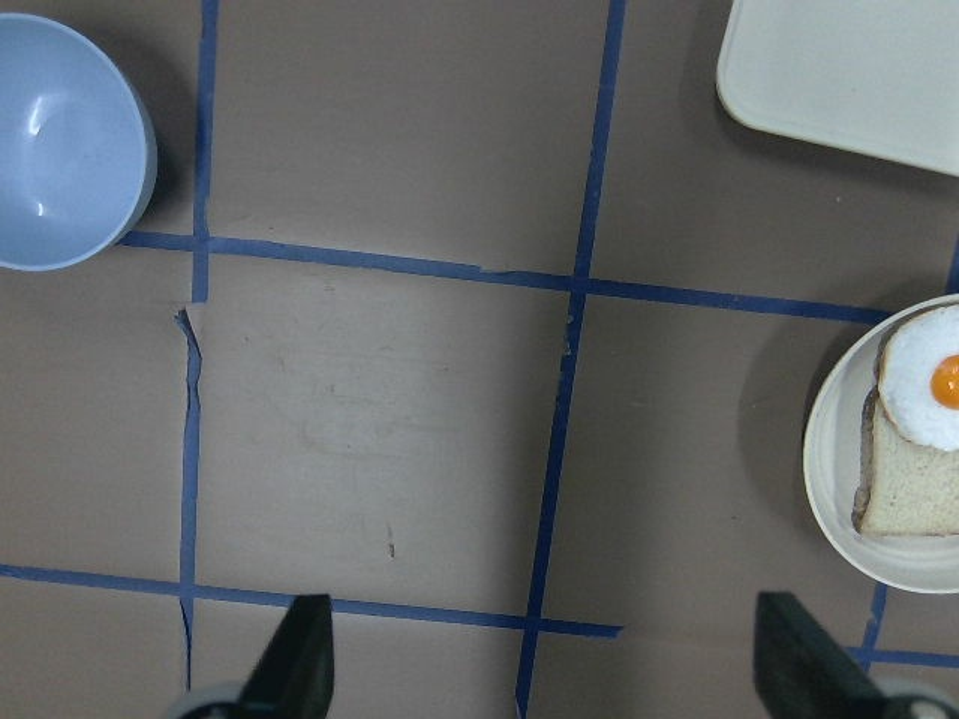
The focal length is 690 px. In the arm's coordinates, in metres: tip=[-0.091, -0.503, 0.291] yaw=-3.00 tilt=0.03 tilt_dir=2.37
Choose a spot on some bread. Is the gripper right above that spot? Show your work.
Bread: at (907, 495)
Spot straight below the gripper: (497, 388)
Gap right in the image ≈ 0.266 m
Gap up in the image ≈ -0.075 m
Image right, in the arm's axes = (cos(yaw), sin(yaw)) = (cos(-3.00), sin(-3.00)) = (-0.990, -0.141)
Image up, in the arm's axes = (-sin(yaw), cos(yaw)) = (0.141, -0.990)
Move = gap right × image right + gap up × image up = 0.266 × (-0.990, -0.141) + (-0.075) × (0.141, -0.990) = (-0.274, 0.037) m
Target = tip + move = (-0.091, -0.503) + (-0.274, 0.037) = (-0.365, -0.466) m
Distance to move = √((-0.274)² + 0.037²) = 0.276 m
Lined up (within 0.02 m)? 0.276 ≥ 0.02, so no
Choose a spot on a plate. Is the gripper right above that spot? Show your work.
Plate: at (907, 562)
Spot straight below the gripper: (497, 388)
Gap right in the image ≈ 0.272 m
Gap up in the image ≈ -0.124 m
Image right, in the arm's axes = (cos(yaw), sin(yaw)) = (cos(-3.00), sin(-3.00)) = (-0.990, -0.141)
Image up, in the arm's axes = (-sin(yaw), cos(yaw)) = (0.141, -0.990)
Move = gap right × image right + gap up × image up = 0.272 × (-0.990, -0.141) + (-0.124) × (0.141, -0.990) = (-0.287, 0.084) m
Target = tip + move = (-0.091, -0.503) + (-0.287, 0.084) = (-0.378, -0.419) m
Distance to move = √((-0.287)² + 0.084²) = 0.299 m
Lined up (within 0.02 m)? 0.299 ≥ 0.02, so no
